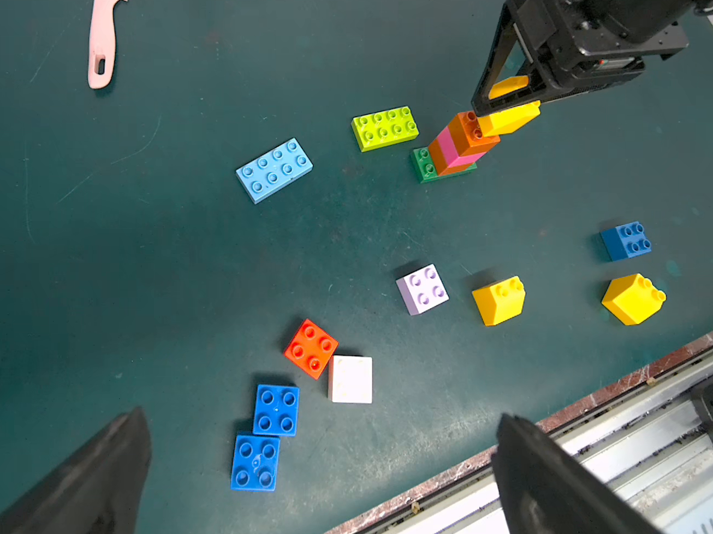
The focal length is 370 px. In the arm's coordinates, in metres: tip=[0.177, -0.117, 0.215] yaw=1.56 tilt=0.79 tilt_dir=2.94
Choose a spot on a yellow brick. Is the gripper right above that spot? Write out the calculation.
Yellow brick: pixel (632, 299)
Going straight down, the gripper lands at: (275, 386)
Gap right in the image ≈ 0.329 m
Gap up in the image ≈ 0.067 m
Image right, in the arm's axes = (cos(yaw), sin(yaw)) = (cos(1.56), sin(1.56)) = (0.011, 1.000)
Image up, in the arm's axes = (-sin(yaw), cos(yaw)) = (-1.000, 0.011)
Move = gap right × image right + gap up × image up = 0.329 × (0.011, 1.000) + 0.067 × (-1.000, 0.011) = (-0.063, 0.330) m
Goal = tip + move = (0.177, -0.117) + (-0.063, 0.330) = (0.114, 0.213) m
Distance to move = √((-0.063)² + 0.330²) = 0.336 m
Lined up (within 0.02 m)? 0.336 ≥ 0.02, so no
